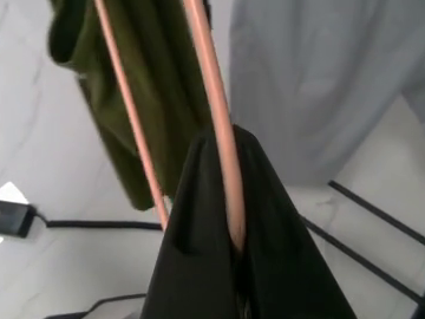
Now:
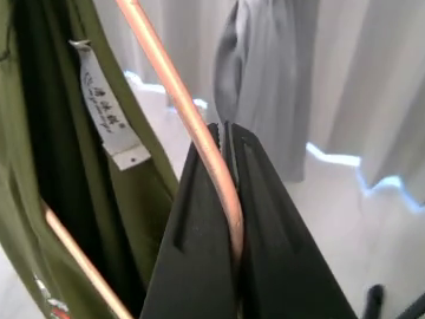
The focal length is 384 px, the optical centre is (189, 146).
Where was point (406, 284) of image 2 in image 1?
out of view
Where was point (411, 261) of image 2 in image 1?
out of view
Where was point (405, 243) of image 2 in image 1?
out of view
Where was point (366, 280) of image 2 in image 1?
out of view
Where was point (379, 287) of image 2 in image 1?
out of view
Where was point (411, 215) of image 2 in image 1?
out of view
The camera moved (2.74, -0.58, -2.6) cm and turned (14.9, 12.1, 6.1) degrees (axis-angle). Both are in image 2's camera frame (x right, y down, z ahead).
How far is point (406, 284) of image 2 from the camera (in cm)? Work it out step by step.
Same point in image 1: out of view, so can't triangulate
Depth: about 112.2 cm
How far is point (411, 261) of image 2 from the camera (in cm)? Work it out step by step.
Same point in image 1: out of view, so can't triangulate
Depth: about 117.3 cm
